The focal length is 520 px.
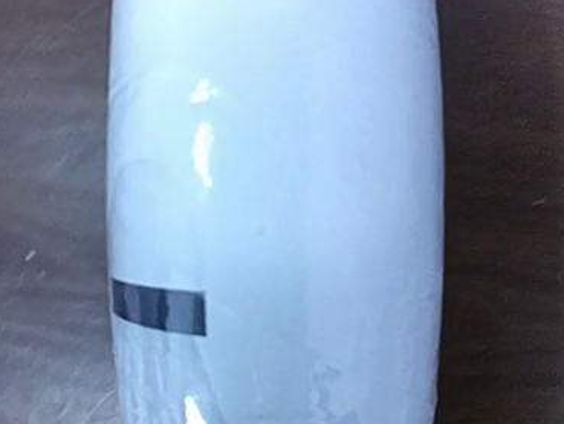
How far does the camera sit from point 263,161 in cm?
6.6

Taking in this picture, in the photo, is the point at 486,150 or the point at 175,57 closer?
the point at 175,57

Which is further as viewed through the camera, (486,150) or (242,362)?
(486,150)

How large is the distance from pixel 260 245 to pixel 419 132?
28mm

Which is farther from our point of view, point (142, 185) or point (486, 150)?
point (486, 150)

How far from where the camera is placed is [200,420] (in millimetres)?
68

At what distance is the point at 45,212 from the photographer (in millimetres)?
148

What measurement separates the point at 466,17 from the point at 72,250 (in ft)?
0.420

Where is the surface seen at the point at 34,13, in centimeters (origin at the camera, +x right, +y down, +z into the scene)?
(-8.2, -6.7, 15.0)

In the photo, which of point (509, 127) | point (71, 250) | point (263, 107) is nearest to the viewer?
point (263, 107)

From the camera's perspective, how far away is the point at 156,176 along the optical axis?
0.228 feet

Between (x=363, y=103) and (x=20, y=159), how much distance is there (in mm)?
125

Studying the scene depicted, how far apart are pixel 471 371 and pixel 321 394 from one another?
0.071m

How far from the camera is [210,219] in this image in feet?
0.220

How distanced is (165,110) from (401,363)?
48 millimetres

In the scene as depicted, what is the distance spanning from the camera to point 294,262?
66mm

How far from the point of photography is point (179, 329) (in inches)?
2.69

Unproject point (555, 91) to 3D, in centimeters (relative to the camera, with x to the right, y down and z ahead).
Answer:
(6.9, -3.1, 11.7)

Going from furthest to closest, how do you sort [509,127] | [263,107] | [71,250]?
[71,250] > [509,127] > [263,107]

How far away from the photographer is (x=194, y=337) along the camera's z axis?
0.068 metres

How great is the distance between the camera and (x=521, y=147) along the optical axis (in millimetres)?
119

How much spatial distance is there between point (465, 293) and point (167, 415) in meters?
0.081

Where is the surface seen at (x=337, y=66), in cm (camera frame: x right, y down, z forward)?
(0.7, -1.9, 6.7)
